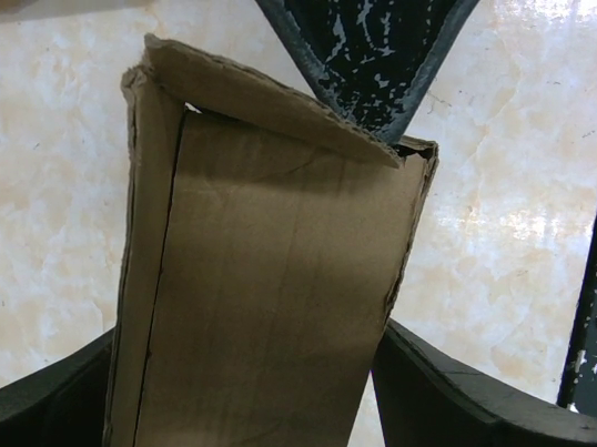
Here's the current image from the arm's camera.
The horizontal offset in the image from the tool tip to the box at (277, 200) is 0.005 m to the right.
